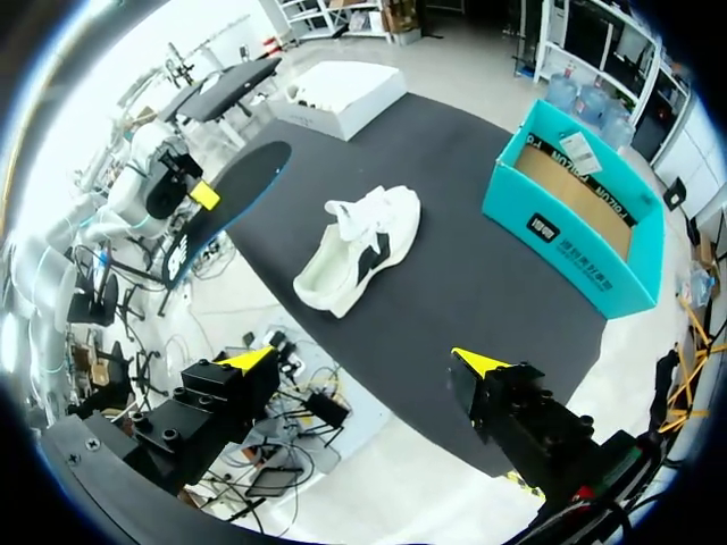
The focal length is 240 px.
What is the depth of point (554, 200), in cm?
26.7
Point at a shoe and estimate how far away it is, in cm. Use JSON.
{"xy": [372, 235], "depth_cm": 39.5}
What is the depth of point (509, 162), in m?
0.388
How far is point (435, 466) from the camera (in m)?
0.884
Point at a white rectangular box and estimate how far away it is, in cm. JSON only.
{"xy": [339, 95], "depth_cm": 53.8}
